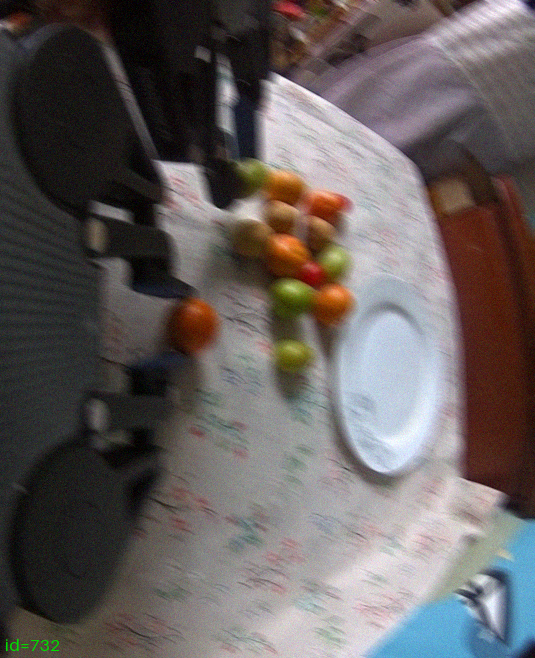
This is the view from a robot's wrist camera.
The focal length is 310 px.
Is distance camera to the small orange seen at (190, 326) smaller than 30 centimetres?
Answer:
Yes
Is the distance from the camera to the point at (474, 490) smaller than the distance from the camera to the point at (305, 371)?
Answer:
No
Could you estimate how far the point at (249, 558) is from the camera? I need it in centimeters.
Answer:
18
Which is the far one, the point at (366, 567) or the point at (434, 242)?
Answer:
point at (434, 242)
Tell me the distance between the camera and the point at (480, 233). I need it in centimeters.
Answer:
36
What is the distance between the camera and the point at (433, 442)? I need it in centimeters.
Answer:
33
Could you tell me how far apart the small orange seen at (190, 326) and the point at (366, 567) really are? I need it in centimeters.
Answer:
31
